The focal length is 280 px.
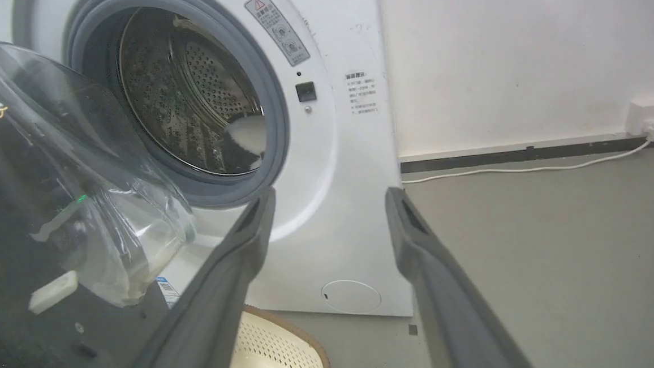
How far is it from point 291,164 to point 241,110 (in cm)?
41.6

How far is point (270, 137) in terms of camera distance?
1.228ft

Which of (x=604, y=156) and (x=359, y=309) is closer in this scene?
(x=359, y=309)

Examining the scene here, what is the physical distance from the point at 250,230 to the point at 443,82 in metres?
0.840

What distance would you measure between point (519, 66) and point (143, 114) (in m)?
0.908

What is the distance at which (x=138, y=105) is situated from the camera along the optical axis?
501 millimetres

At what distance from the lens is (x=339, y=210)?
0.407 m

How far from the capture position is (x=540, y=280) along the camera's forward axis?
0.567 m

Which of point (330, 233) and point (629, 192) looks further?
point (629, 192)

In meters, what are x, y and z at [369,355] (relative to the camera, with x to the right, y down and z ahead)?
(0.081, 0.327, 0.531)

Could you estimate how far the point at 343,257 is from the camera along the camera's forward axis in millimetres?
468

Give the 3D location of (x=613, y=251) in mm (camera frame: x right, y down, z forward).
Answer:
(608, 144, 572)

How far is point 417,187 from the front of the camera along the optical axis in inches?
35.58

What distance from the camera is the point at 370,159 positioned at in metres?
0.348

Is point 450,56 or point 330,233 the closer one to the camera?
point 330,233

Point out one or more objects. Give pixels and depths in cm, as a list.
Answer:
- wall [527, 64]: 72.2 cm
- cream perforated laundry basket [284, 341]: 48.0 cm

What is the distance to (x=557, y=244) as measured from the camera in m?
0.621

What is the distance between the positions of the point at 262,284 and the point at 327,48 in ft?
1.507
